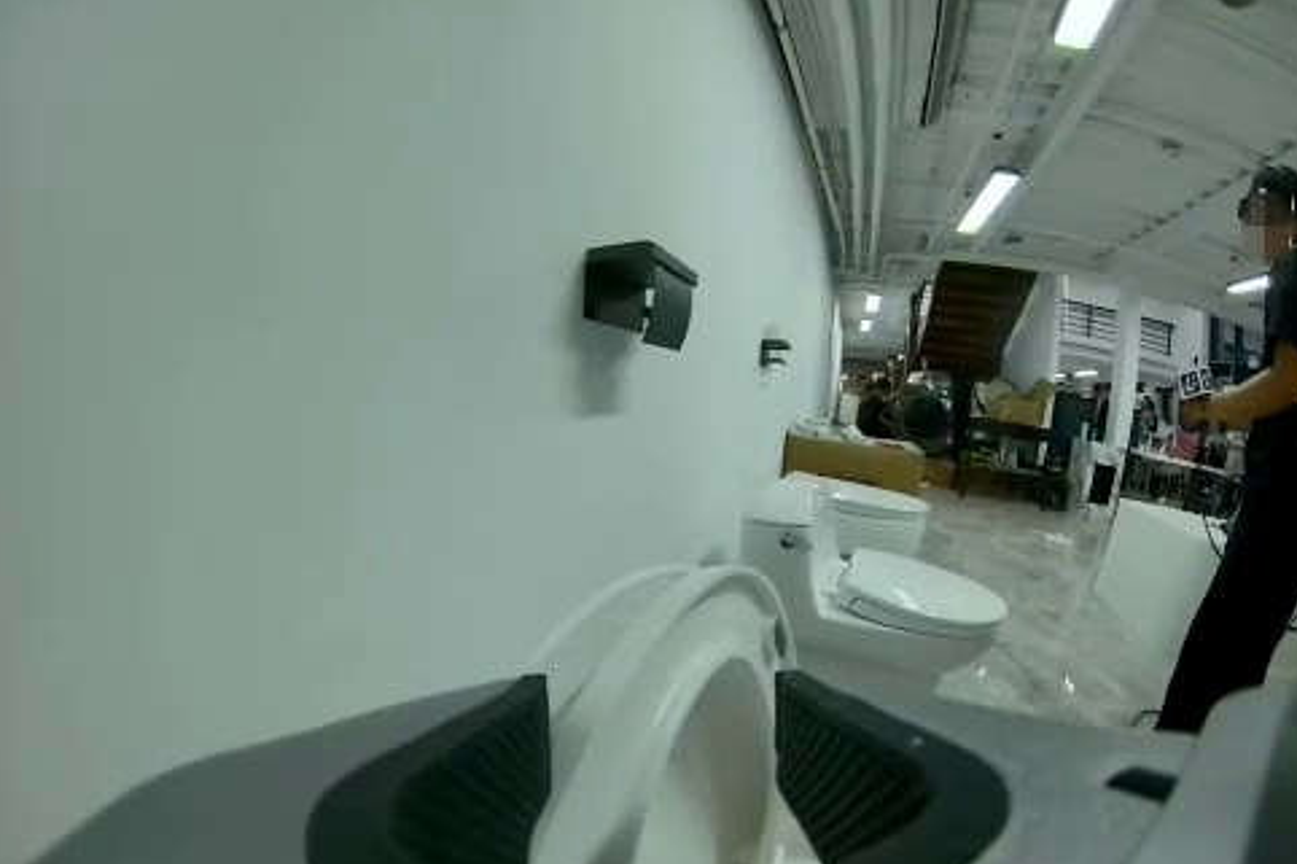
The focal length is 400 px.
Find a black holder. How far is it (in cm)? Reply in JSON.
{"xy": [644, 294], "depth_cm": 50.5}
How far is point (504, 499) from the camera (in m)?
0.458
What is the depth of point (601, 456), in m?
0.624
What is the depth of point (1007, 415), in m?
3.268
